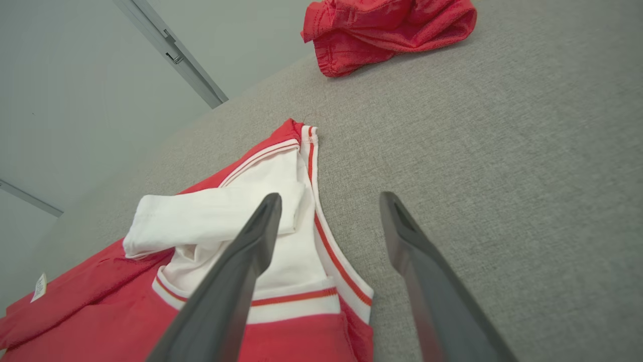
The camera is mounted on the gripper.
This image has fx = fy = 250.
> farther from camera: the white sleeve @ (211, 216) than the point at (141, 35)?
No.
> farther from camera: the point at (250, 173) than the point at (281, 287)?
Yes.
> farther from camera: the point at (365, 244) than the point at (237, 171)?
No.
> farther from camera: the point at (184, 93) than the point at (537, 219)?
Yes.
